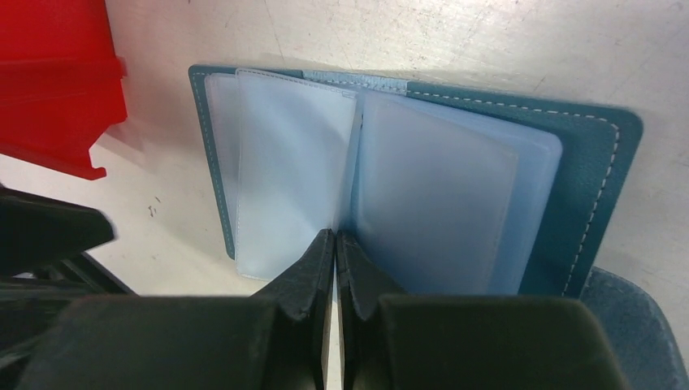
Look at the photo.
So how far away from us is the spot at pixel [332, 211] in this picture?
It's roughly 14.4cm from the lens.
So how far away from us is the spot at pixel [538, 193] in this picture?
It's roughly 9.9cm from the lens.
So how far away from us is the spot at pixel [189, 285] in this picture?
It's roughly 24.6cm from the lens.
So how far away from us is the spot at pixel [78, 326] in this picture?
It's roughly 3.2cm from the lens.
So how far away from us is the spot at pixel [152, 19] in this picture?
It's roughly 16.2cm from the lens.
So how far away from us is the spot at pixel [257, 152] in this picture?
It's roughly 14.8cm from the lens.
